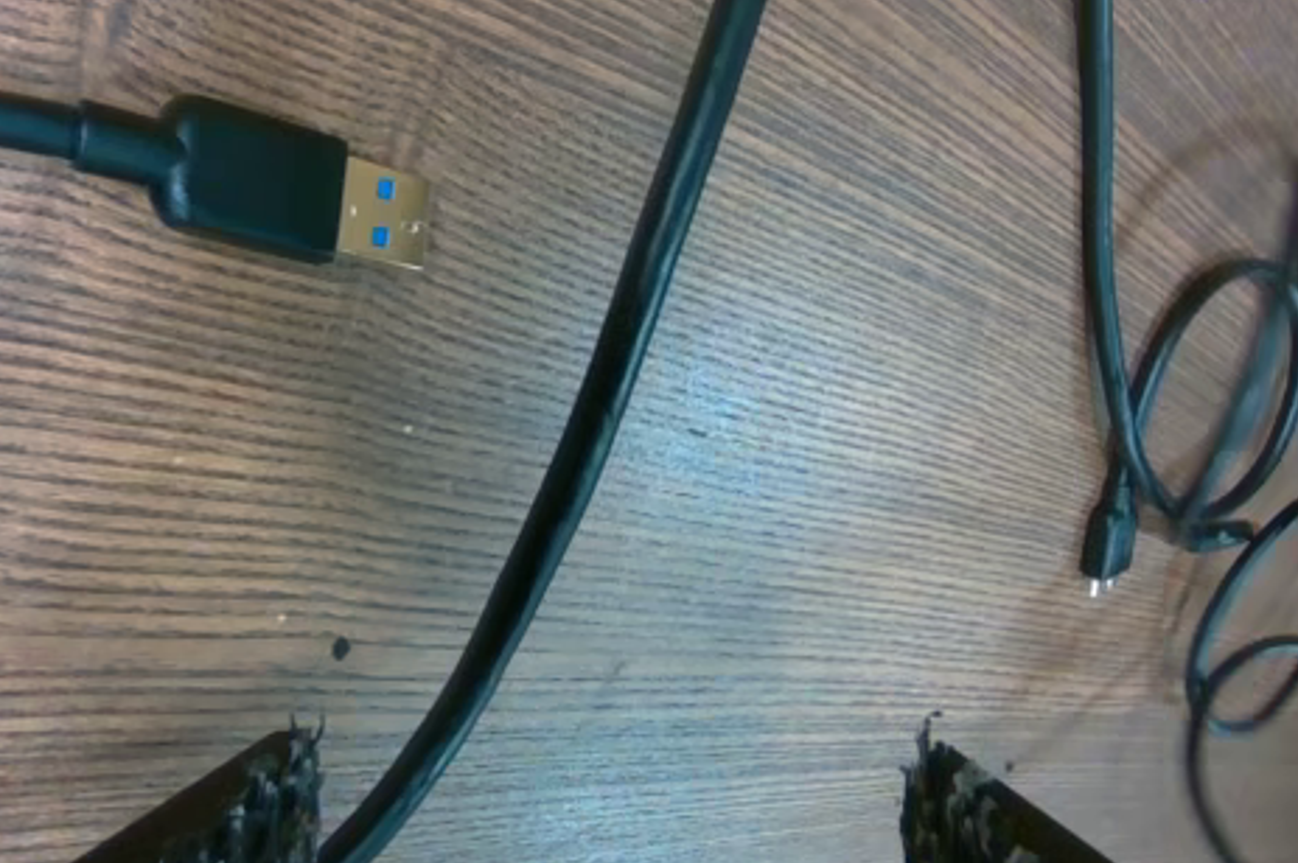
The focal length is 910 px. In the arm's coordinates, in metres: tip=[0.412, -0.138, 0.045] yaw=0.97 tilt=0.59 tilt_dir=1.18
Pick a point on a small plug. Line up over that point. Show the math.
Small plug: at (1108, 547)
Where the gripper would land: (414, 575)
Error right in the image ≈ 0.207 m
Error up in the image ≈ -0.045 m (as if seen from straight overhead; perspective puts the point's pixel above the landing spot)
Image right, in the arm's axes = (cos(yaw), sin(yaw)) = (cos(0.97), sin(0.97)) = (0.565, 0.825)
Image up, in the arm's axes = (-sin(yaw), cos(yaw)) = (-0.825, 0.565)
Move = error right × image right + error up × image up = 0.207 × (0.565, 0.825) + (-0.045) × (-0.825, 0.565) = (0.154, 0.145) m
New position = tip + move = (0.412, -0.138) + (0.154, 0.145) = (0.566, 0.007) m
Distance to move = √(0.154² + 0.145²) = 0.212 m
Lined up already (within 0.02 m)? 0.212 ≥ 0.02, so no
